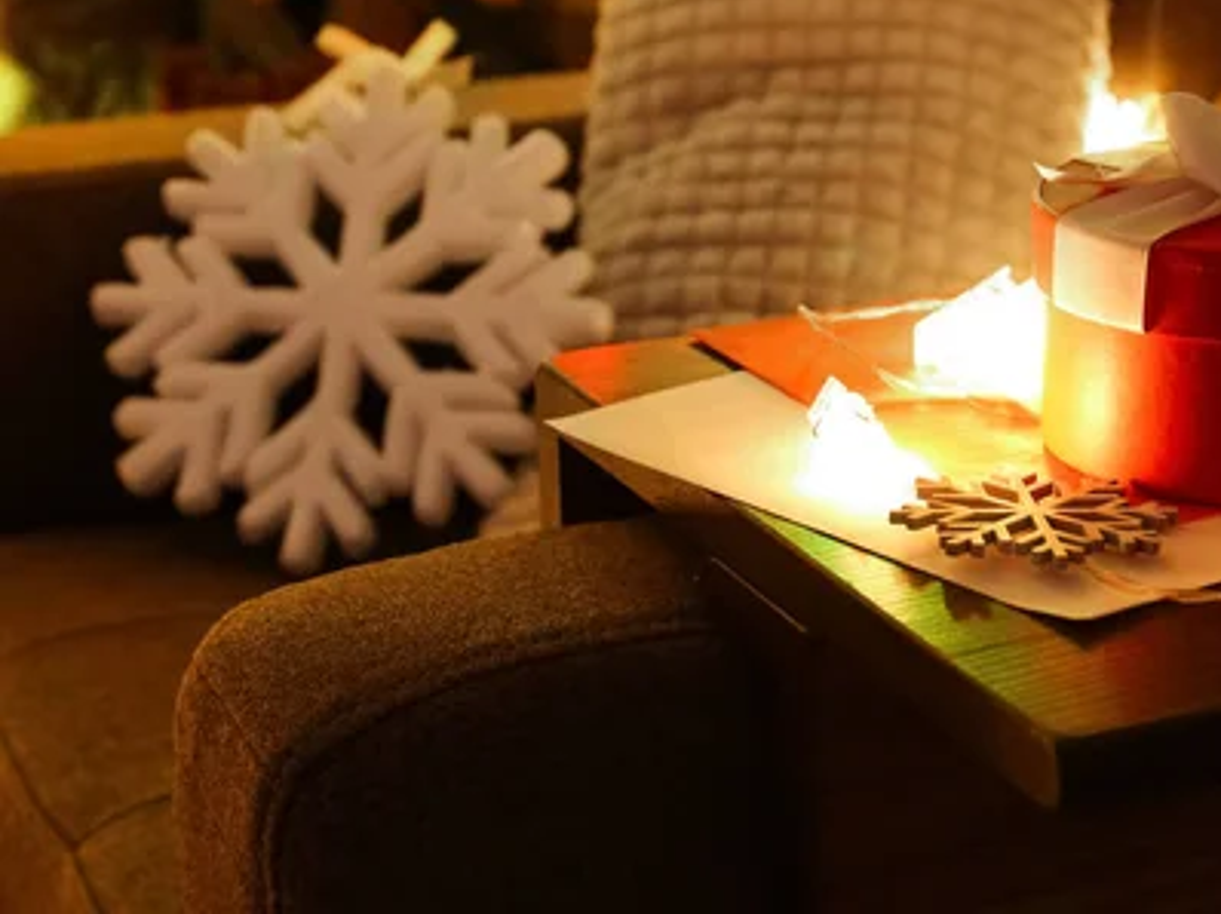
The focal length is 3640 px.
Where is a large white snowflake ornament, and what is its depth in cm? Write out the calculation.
Location: (345, 314)
Opposite edges: (161, 492), (529, 136)
Apparent size = √((529 − 161)² + (492 − 136)²) = 512 px
Physical size ≈ 27.9 cm
Depth = focal length × physical size / apparent size = 3640 × 27.9 / 512 = 198.4 cm
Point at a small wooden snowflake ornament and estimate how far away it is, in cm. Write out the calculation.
Location: (1035, 519)
Opposite edges: (891, 513), (1173, 526)
Apparent size = √((1173 − 891)² + (526 − 513)²) = 282 px
Physical size ≈ 10.8 cm
Depth = focal length × physical size / apparent size = 3640 × 10.8 / 282 = 139.4 cm
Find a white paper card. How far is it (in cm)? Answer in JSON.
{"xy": [802, 492], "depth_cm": 145.5}
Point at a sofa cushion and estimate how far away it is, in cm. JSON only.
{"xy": [832, 50], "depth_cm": 205.5}
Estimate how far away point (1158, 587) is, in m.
1.349
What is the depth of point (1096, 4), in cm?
214.3
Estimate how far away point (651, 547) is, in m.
1.525
